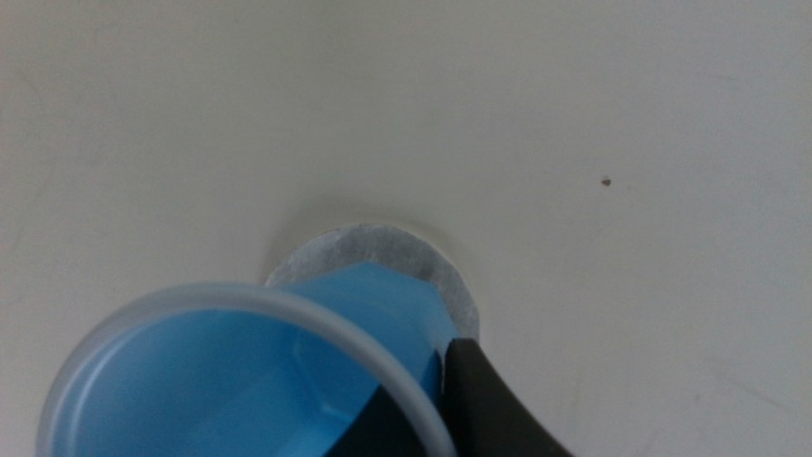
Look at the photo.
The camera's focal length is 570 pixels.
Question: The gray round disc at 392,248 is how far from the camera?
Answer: Roughly 22.6 centimeters.

